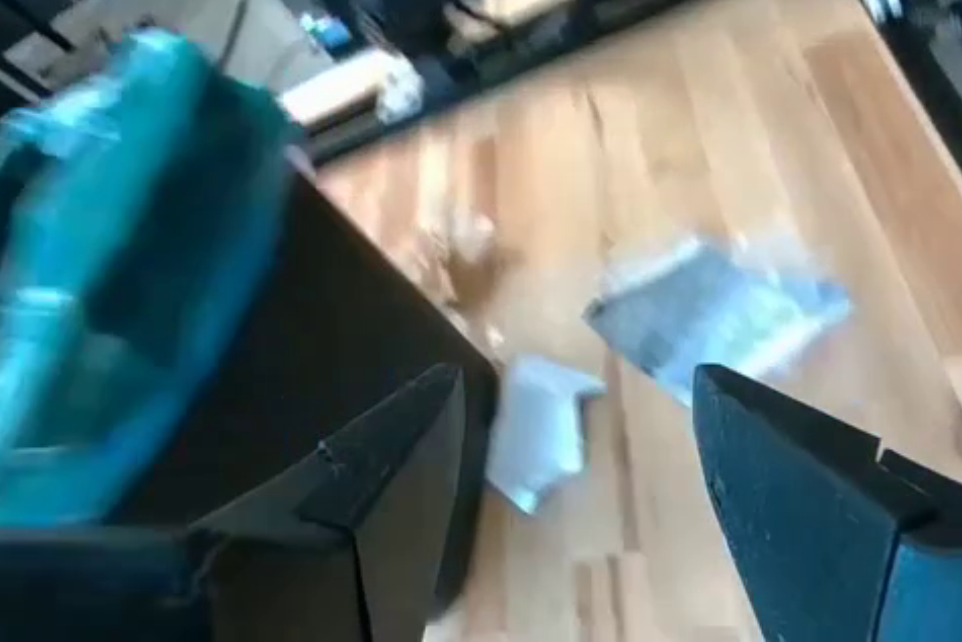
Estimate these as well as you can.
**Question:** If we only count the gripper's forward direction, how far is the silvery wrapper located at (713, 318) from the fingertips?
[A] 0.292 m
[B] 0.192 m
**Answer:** [A]

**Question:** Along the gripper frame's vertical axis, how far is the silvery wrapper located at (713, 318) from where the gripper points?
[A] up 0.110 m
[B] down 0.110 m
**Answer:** [B]

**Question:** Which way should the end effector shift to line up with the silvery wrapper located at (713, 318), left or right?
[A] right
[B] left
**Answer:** [A]

